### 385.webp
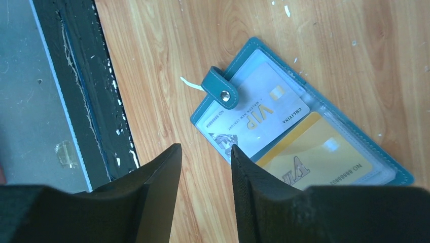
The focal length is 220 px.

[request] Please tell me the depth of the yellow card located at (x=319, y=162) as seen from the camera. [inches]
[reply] 6.4 inches.
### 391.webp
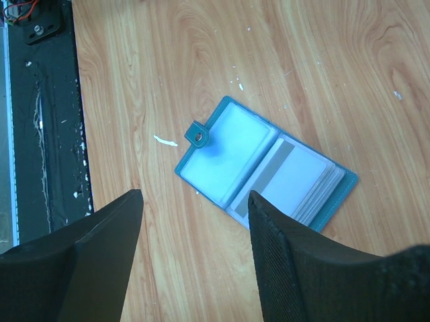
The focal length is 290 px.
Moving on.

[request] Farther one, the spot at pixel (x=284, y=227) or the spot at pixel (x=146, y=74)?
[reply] The spot at pixel (x=146, y=74).
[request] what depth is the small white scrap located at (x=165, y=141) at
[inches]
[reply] 13.4 inches.
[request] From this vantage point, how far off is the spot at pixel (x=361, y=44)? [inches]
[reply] 11.6 inches.
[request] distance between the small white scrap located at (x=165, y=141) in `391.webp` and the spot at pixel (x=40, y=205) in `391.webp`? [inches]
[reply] 7.6 inches.
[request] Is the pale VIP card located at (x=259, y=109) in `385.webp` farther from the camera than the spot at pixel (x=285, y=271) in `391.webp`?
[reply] Yes.
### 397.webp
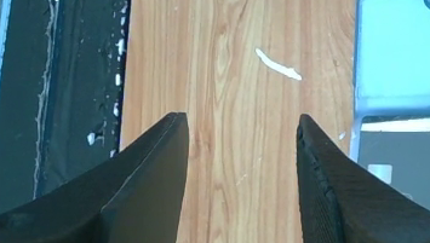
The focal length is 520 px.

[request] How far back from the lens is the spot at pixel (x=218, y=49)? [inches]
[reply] 12.3 inches.
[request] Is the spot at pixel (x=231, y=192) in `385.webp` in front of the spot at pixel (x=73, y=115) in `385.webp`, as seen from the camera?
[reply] Yes.
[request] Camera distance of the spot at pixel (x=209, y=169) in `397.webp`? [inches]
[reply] 11.9 inches.
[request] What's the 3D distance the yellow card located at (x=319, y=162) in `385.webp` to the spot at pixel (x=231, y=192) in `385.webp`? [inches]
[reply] 3.9 inches.
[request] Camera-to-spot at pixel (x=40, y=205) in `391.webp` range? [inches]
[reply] 14.7 inches.
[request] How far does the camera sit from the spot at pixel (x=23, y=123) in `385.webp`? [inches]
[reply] 16.2 inches.
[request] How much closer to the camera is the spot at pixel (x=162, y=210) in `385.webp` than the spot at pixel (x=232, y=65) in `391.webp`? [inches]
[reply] 9.5 inches.
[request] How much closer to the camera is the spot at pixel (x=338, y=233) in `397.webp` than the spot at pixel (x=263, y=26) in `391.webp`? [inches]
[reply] 10.1 inches.
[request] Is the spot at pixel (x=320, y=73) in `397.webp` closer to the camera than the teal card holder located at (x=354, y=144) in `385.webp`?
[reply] No.
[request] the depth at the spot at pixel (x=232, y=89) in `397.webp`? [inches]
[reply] 11.9 inches.
